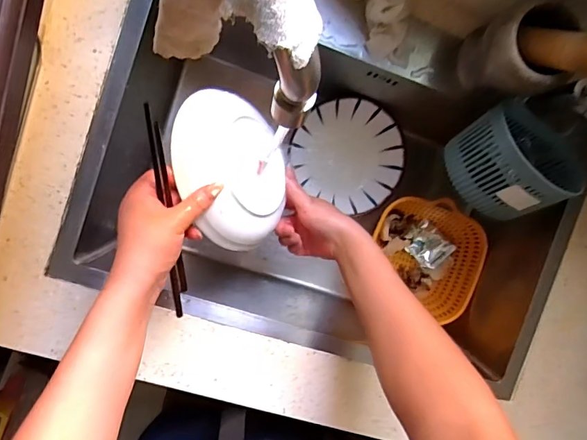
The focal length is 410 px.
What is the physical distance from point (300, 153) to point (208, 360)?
35.5 centimetres

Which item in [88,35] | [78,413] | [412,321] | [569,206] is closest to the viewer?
[78,413]

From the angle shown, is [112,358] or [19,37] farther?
[112,358]

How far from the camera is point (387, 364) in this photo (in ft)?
1.399

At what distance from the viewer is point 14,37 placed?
0.278 metres

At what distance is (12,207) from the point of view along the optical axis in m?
0.484

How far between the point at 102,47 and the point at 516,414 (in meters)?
0.729

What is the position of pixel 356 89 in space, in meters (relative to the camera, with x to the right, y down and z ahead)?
(0.098, -0.205, 0.649)

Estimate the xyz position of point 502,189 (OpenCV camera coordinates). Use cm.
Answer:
(26.6, -3.9, 52.6)

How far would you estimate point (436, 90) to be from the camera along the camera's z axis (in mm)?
624

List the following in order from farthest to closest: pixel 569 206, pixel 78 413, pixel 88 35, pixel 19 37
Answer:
pixel 569 206
pixel 88 35
pixel 78 413
pixel 19 37

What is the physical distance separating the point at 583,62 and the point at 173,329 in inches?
21.45

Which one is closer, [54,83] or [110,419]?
[110,419]

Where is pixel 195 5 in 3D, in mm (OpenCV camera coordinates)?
(-56, -123, 237)

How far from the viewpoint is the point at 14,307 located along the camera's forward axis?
48.8cm

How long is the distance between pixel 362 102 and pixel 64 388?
554 mm

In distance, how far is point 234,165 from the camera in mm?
475

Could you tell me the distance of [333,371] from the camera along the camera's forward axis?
551 mm

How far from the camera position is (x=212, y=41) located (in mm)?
287

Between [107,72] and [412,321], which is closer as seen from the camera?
[412,321]

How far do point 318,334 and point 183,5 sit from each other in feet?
1.465

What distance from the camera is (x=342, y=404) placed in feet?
1.827

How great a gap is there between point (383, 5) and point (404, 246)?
40.8 centimetres
